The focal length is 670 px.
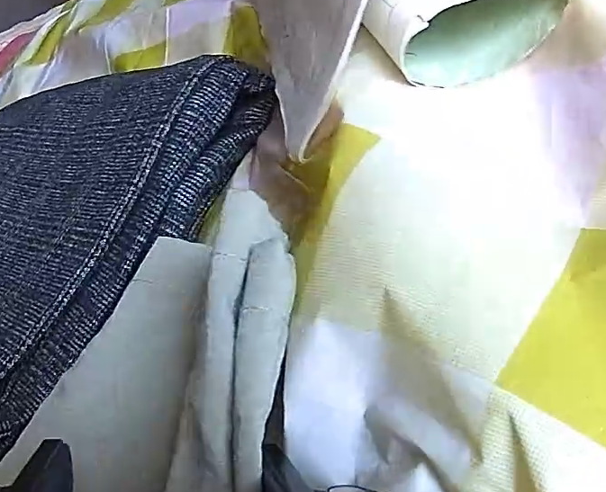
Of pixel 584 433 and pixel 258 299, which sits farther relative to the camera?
pixel 258 299

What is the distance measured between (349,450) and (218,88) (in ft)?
0.616

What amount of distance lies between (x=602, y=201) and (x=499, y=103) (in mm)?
52

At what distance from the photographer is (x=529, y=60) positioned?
200mm

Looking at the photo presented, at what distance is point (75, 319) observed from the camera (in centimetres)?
24.3

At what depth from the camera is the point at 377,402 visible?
135 millimetres

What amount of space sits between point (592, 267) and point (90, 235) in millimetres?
190

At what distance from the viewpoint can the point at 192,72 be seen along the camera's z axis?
28.5 centimetres

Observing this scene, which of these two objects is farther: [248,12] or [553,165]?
[248,12]

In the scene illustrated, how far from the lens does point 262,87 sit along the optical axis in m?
0.290

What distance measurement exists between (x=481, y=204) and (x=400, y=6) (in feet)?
0.236

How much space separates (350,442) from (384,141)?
8.3cm

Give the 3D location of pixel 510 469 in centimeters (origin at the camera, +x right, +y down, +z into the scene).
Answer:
(3.9, 3.9, 11.5)

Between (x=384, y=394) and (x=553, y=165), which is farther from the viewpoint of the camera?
(x=553, y=165)

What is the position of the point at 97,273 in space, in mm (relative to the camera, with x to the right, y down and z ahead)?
(-78, 10, 250)

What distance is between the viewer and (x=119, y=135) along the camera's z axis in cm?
29.7

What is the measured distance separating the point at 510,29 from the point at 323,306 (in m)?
0.118

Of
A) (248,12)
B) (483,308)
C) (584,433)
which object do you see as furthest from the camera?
(248,12)

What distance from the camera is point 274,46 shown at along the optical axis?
0.266m

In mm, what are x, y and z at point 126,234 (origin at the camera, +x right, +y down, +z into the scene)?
(-69, -5, 257)

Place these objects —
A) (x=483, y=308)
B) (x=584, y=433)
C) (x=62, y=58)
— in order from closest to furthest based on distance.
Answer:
(x=584, y=433) < (x=483, y=308) < (x=62, y=58)

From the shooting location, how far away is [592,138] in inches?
6.63

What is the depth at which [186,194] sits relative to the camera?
0.267 m
